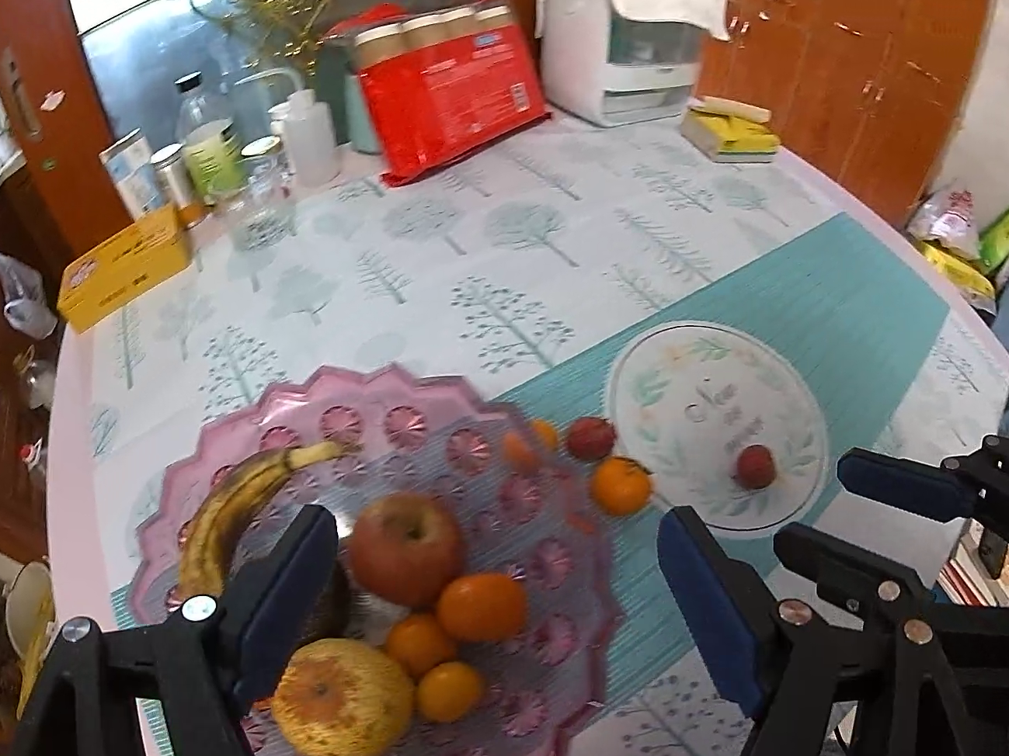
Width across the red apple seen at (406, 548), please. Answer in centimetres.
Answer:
6.4
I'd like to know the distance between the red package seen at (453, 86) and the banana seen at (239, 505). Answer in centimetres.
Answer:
52.4
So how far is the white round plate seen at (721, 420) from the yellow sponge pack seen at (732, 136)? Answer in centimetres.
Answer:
49.1
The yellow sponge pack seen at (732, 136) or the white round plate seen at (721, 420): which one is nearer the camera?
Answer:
white round plate
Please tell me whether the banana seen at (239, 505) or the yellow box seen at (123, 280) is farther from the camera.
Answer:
yellow box
